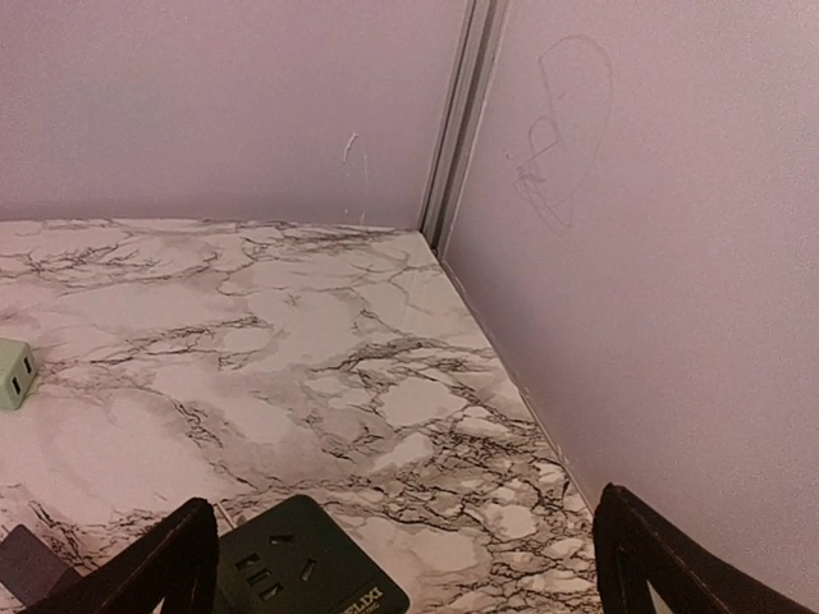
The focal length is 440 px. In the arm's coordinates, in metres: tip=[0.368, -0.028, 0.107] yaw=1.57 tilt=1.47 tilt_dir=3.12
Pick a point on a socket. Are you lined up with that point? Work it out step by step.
Socket: at (288, 562)
Going straight down, the gripper lands at: (375, 593)
Offset right in the image ≈ -0.029 m
Offset up in the image ≈ 0.008 m
Image right, in the arm's axes = (cos(yaw), sin(yaw)) = (cos(1.57), sin(1.57)) = (0.001, 1.000)
Image up, in the arm's axes = (-sin(yaw), cos(yaw)) = (-1.000, 0.001)
Move = offset right * image right + offset up * image up = -0.029 * (0.001, 1.000) + 0.008 * (-1.000, 0.001) = (-0.008, -0.029) m
New position = tip + move = (0.368, -0.028) + (-0.008, -0.029) = (0.360, -0.057) m
Distance to move = sqrt((-0.008)^2 + (-0.029)^2) = 0.030 m
Lined up (within 0.02 m)? 0.030 >= 0.02, so no
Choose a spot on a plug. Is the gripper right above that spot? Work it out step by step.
Plug: at (18, 367)
Going straight down, the gripper lands at: (375, 593)
Offset right in the image ≈ -0.215 m
Offset up in the image ≈ 0.093 m
Image right, in the arm's axes = (cos(yaw), sin(yaw)) = (cos(1.57), sin(1.57)) = (0.001, 1.000)
Image up, in the arm's axes = (-sin(yaw), cos(yaw)) = (-1.000, 0.001)
Move = offset right * image right + offset up * image up = -0.215 * (0.001, 1.000) + 0.093 * (-1.000, 0.001) = (-0.093, -0.215) m
New position = tip + move = (0.368, -0.028) + (-0.093, -0.215) = (0.275, -0.243) m
Distance to move = sqrt((-0.093)^2 + (-0.215)^2) = 0.234 m
Lined up (within 0.02 m)? 0.234 >= 0.02, so no
